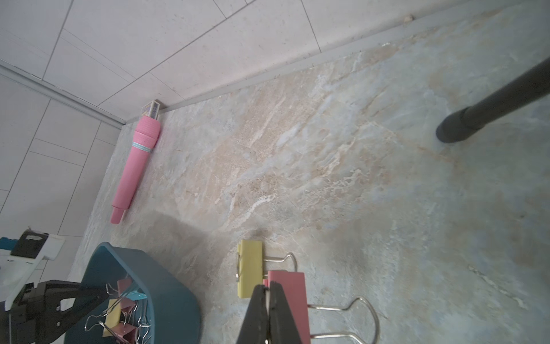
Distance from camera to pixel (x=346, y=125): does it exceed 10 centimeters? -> Yep.
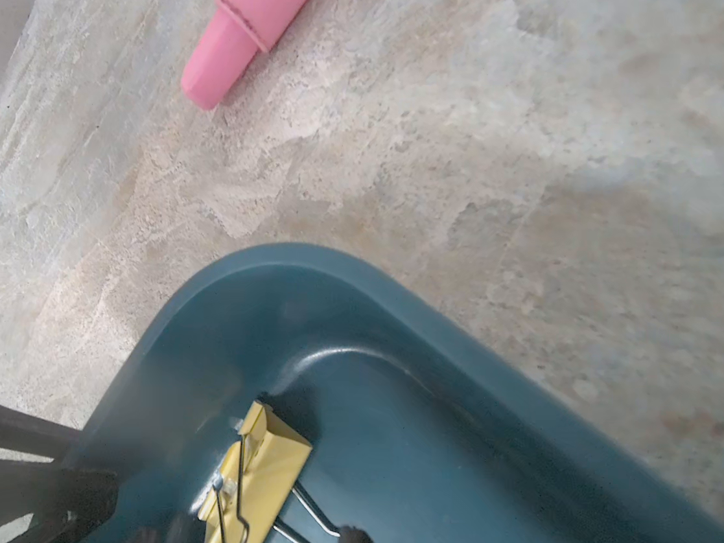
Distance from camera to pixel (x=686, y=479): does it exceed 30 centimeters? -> Nope.
